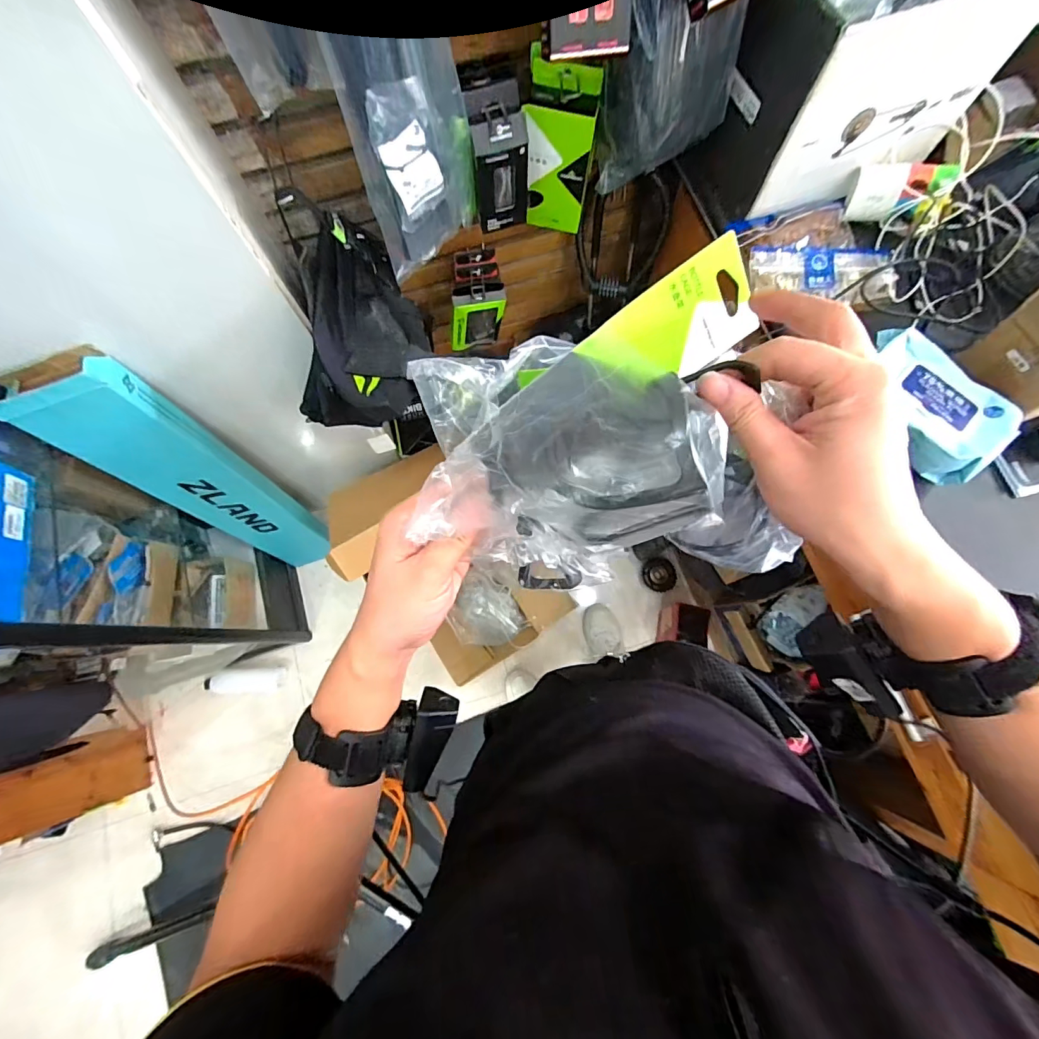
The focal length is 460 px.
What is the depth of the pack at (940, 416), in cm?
58.0
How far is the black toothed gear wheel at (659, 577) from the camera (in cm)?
142.0
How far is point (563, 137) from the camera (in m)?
0.667
